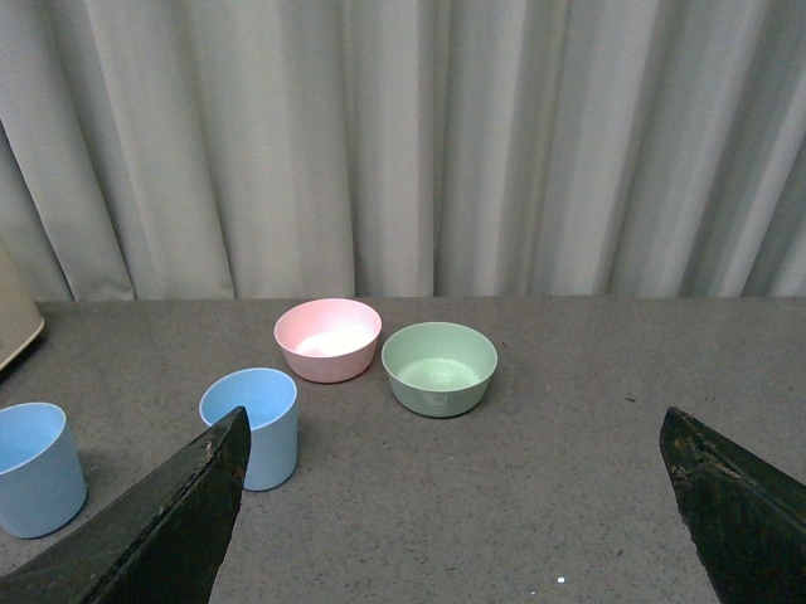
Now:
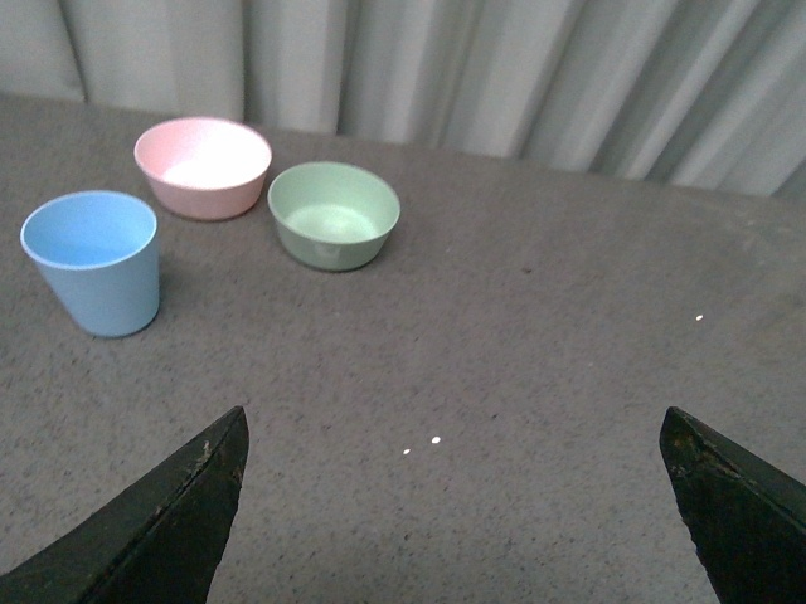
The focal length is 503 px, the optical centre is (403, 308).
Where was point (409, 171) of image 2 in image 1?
[503, 319]
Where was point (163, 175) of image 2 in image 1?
[295, 349]
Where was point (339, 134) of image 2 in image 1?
[436, 295]
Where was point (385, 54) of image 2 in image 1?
[469, 225]
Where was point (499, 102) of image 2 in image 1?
[577, 248]
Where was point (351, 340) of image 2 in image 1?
[466, 481]
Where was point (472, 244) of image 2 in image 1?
[572, 380]
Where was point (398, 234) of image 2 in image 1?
[499, 377]
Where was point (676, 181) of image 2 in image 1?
[778, 292]
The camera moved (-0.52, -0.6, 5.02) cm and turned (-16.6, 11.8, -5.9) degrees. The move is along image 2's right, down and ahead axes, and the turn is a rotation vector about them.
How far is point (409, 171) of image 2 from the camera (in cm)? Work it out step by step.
Same point in image 1: (503, 319)
Lens distortion: small
Without the rotation = (503, 319) rotated by (16.6, -11.8, 5.9) degrees = (405, 176)
Shift in y = 176 - 171 = 5 px, too small to triangulate
Depth by eye ≈ 60.6 cm
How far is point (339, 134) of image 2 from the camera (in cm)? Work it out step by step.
Same point in image 1: (436, 295)
Lens distortion: small
Without the rotation = (436, 295) rotated by (16.6, -11.8, 5.9) degrees = (339, 141)
Shift in y = 141 - 134 = 7 px, too small to triangulate
Depth by eye ≈ 65.9 cm
